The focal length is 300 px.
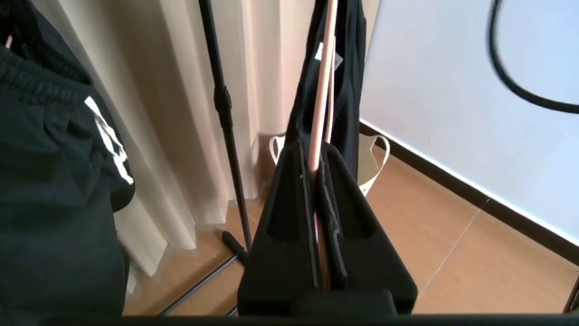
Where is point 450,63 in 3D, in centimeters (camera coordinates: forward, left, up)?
(117.8, -65.2, 39.4)

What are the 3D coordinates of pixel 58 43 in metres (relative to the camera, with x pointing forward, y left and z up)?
(0.383, 0.296, 0.155)

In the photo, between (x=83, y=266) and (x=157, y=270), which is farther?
(x=157, y=270)

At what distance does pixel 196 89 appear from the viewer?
89.8cm

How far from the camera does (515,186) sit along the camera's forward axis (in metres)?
1.218

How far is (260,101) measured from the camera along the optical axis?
43.90 inches

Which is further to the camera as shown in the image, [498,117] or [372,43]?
[372,43]

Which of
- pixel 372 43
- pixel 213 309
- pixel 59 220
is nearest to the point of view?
pixel 59 220

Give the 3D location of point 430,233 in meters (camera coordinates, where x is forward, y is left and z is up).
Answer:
(1.294, -0.625, -0.307)

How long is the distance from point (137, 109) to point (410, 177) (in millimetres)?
1280

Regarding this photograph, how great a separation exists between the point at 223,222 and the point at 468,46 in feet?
3.890

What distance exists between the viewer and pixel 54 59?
37.6cm

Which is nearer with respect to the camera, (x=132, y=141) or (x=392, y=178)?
(x=132, y=141)

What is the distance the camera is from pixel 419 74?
4.274 ft

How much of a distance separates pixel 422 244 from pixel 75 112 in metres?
1.284

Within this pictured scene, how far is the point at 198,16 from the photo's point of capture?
776 millimetres

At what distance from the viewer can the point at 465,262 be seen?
1.203 m

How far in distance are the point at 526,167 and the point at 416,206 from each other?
446 mm

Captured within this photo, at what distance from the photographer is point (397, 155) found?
1.608m

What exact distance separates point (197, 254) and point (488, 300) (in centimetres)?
112.2

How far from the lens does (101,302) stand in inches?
15.34

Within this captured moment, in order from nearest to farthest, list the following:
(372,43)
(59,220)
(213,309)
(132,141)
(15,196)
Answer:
(15,196), (59,220), (132,141), (213,309), (372,43)

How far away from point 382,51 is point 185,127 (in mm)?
991
